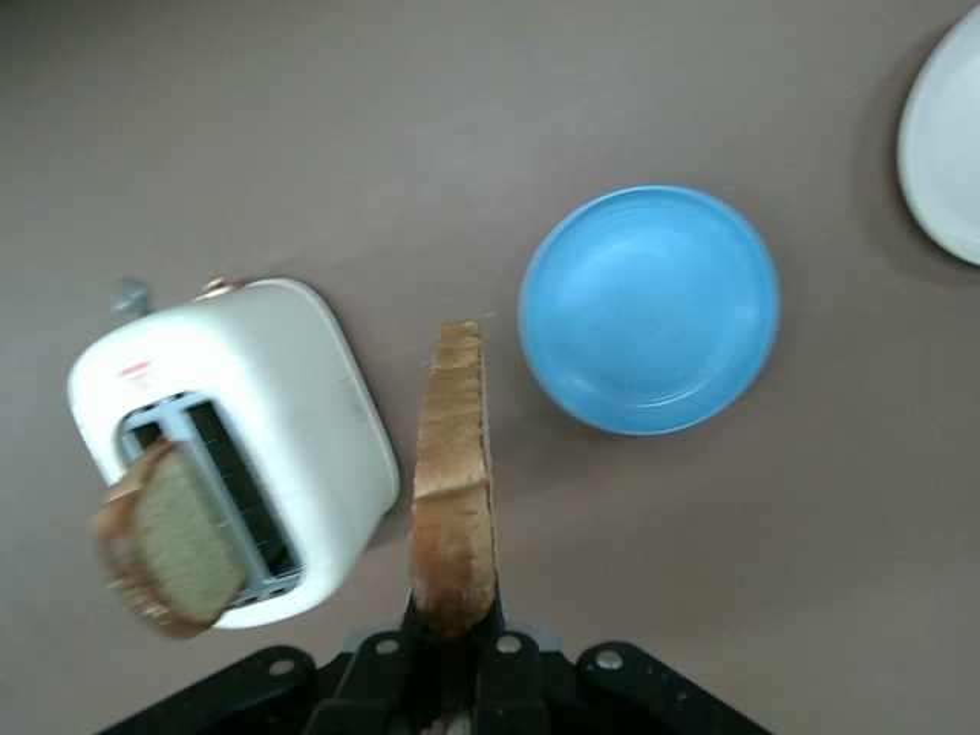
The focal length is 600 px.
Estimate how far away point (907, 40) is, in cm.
42.9
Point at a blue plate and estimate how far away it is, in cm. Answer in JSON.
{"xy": [650, 307], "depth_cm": 48.6}
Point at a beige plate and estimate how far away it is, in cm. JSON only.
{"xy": [948, 138], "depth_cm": 43.6}
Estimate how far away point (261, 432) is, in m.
0.371
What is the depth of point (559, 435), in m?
0.527
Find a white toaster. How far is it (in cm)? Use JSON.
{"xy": [293, 385], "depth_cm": 40.2}
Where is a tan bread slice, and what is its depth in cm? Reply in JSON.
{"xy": [454, 490], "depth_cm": 13.6}
